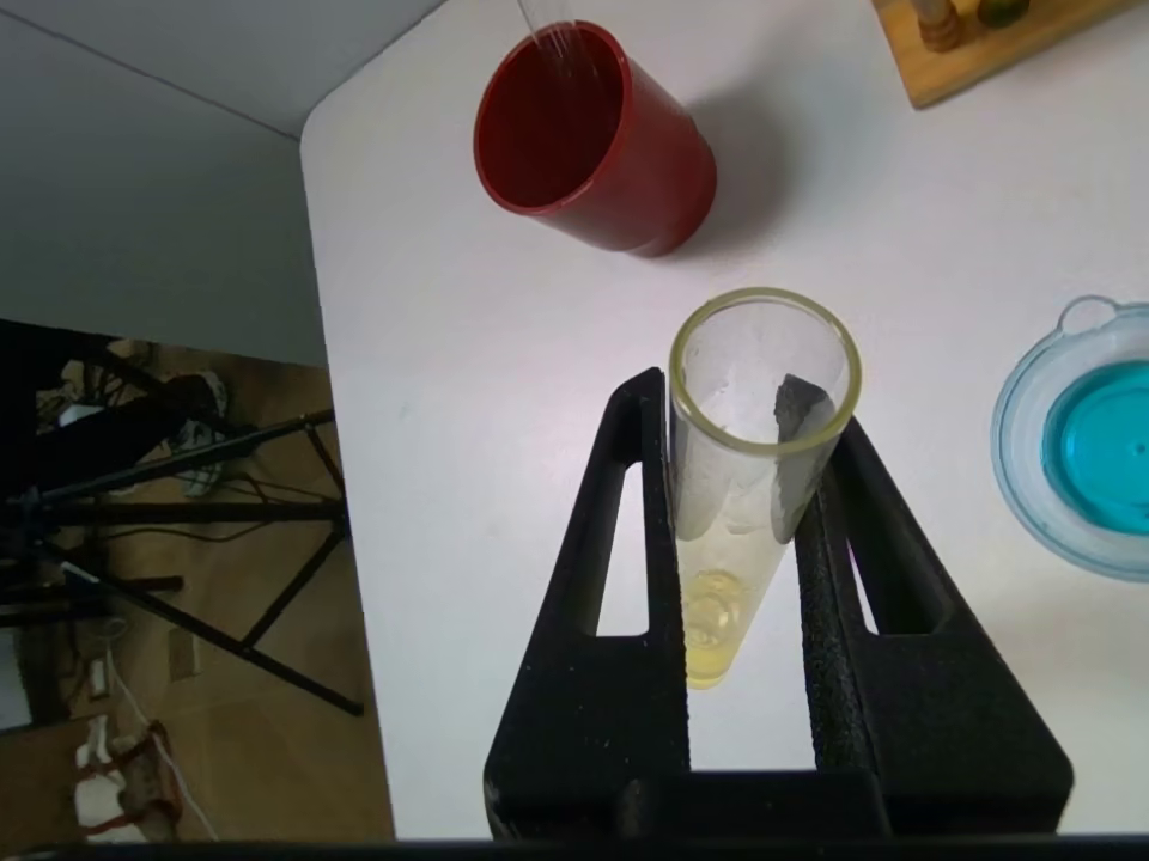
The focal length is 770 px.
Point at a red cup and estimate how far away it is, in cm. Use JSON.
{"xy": [588, 189], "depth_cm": 30.6}
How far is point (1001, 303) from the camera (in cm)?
31.1
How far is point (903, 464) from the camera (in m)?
0.324
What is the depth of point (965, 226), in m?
0.321
